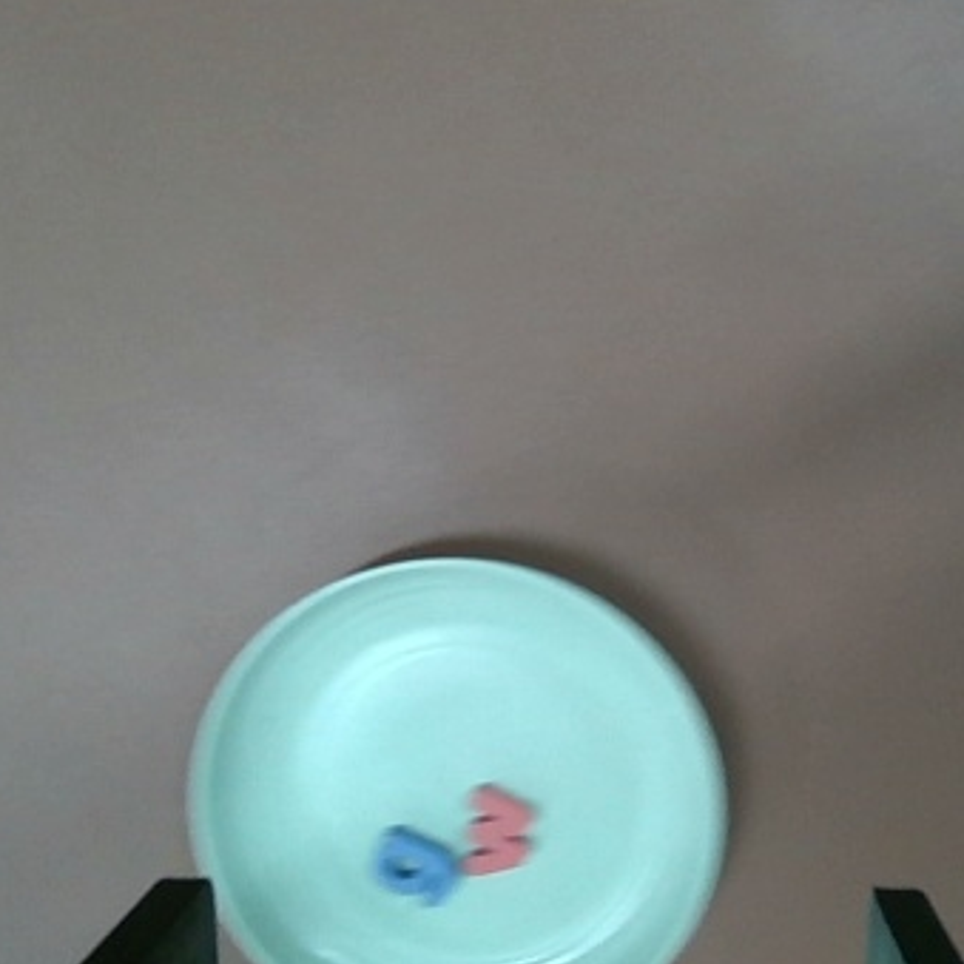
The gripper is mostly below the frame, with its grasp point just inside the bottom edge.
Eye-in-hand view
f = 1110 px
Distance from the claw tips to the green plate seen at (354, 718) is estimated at 11 inches.
